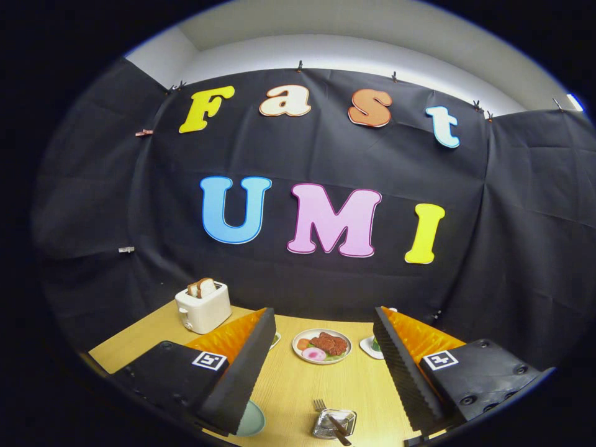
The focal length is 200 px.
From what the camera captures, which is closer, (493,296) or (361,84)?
(493,296)

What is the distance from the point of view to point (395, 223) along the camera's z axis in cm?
78.3

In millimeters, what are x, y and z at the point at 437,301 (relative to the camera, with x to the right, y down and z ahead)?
(706, 462, 791)

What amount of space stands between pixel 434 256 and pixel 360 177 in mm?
541

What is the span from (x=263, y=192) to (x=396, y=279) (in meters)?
0.725

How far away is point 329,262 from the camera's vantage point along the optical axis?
2.714ft

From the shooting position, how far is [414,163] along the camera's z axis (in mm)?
752

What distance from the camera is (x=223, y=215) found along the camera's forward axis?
859mm

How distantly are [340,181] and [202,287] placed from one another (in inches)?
27.93

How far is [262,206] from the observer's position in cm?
83.8

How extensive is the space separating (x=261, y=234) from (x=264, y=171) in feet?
1.007

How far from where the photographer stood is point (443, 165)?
732 mm

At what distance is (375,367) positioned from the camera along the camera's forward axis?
1.417ft

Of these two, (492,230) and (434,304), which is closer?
(492,230)

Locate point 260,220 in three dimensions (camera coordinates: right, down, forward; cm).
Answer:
(-15.8, -1.4, 84.1)

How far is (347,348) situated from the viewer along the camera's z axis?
1.771ft

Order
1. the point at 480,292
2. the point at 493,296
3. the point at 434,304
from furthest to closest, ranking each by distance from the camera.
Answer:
the point at 434,304, the point at 480,292, the point at 493,296

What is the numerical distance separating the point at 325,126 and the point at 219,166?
504mm

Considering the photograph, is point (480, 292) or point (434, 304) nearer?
point (480, 292)

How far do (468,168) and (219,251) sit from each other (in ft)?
4.235

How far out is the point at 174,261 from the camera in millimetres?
930

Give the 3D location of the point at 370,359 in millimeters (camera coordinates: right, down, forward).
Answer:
(214, 501, 481)

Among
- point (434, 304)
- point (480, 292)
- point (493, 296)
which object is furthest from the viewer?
point (434, 304)
